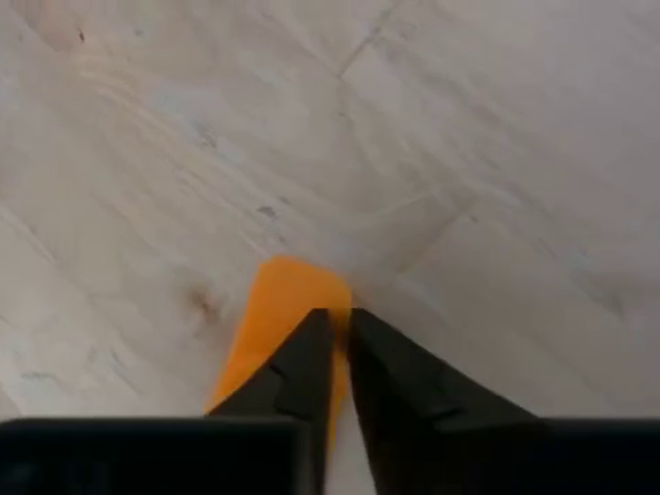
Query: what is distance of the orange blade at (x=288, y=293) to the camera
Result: 0.108 metres
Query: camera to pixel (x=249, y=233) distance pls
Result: 0.110 metres
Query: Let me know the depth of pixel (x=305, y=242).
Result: 0.107 metres
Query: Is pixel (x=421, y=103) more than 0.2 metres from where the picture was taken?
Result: no
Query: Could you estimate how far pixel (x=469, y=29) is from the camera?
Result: 0.097 metres
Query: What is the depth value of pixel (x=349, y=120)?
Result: 0.103 metres
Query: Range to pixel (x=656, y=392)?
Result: 0.094 metres
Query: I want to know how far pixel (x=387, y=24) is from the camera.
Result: 0.100 metres
